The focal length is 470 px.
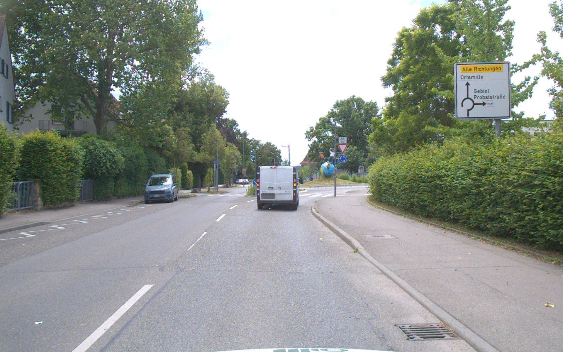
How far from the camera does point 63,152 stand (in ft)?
71.8

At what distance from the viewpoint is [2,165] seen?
661 inches

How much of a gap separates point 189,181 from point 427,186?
46.6m

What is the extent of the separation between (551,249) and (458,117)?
487 centimetres

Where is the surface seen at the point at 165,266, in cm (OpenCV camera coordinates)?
(-206, 152, 808)

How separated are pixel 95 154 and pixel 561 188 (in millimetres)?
24302

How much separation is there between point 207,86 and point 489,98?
63.9 m

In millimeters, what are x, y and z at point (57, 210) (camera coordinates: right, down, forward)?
(-10235, 1601, 21222)

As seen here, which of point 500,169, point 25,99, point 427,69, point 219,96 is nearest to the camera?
point 500,169

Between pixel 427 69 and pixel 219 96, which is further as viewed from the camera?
pixel 219 96

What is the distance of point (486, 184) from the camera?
11072 mm

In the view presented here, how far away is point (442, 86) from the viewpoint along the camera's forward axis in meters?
20.3

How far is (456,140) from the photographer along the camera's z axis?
16516 mm

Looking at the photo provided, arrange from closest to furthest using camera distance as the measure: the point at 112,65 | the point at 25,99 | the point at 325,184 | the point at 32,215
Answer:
the point at 32,215 < the point at 112,65 < the point at 25,99 < the point at 325,184

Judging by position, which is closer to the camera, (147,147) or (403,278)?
(403,278)

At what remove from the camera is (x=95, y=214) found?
68.7ft

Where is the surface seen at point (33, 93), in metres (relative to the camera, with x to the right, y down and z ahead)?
(-22.53, -6.79, 42.25)

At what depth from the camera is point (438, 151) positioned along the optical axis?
582 inches

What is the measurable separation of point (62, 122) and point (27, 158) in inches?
914

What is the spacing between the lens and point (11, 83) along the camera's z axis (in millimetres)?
35061

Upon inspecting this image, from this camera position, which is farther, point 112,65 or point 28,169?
point 112,65

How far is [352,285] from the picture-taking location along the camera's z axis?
672cm

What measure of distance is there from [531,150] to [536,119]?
7.56 metres
